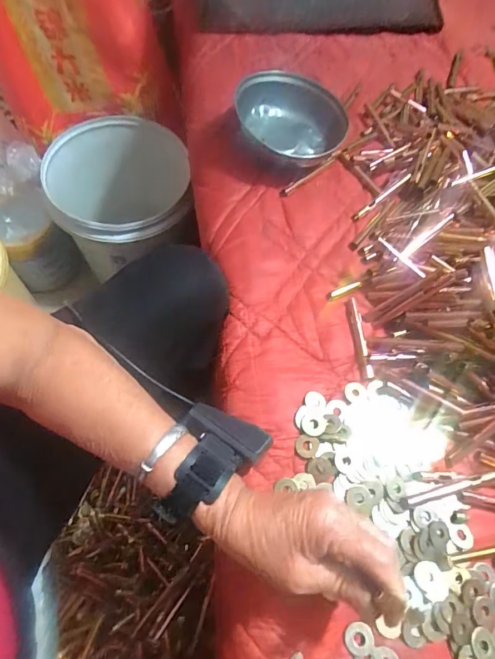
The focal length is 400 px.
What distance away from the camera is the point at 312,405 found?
377 mm

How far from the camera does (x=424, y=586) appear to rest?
325 millimetres

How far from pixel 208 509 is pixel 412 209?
400mm

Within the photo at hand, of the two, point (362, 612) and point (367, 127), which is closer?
point (362, 612)

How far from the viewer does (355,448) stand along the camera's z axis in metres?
0.364

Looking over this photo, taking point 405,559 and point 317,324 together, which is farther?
point 317,324

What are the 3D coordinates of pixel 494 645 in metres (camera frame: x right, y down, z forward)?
(0.194, 0.249, 0.314)

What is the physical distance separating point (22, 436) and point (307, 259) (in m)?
0.338

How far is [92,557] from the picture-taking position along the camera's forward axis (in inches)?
22.96

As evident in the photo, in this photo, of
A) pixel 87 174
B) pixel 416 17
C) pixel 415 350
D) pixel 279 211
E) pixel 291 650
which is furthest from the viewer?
pixel 87 174

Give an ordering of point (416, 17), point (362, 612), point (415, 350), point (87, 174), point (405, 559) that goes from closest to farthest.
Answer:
point (362, 612)
point (405, 559)
point (415, 350)
point (416, 17)
point (87, 174)

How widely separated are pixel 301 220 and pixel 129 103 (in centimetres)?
53.1

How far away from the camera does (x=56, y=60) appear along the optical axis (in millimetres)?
715

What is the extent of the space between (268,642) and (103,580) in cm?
33.3

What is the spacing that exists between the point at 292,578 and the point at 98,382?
191 mm

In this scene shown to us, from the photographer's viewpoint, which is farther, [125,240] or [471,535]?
[125,240]

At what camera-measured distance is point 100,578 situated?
0.543 m

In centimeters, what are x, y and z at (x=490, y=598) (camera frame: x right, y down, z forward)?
(20.0, 22.2, 32.9)

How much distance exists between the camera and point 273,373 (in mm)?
387

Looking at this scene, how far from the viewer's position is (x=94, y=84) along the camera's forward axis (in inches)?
29.43

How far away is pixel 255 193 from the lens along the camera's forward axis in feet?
1.561

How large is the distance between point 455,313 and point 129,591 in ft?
1.725

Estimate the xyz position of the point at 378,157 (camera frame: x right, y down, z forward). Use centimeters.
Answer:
(16.4, -21.6, 50.1)
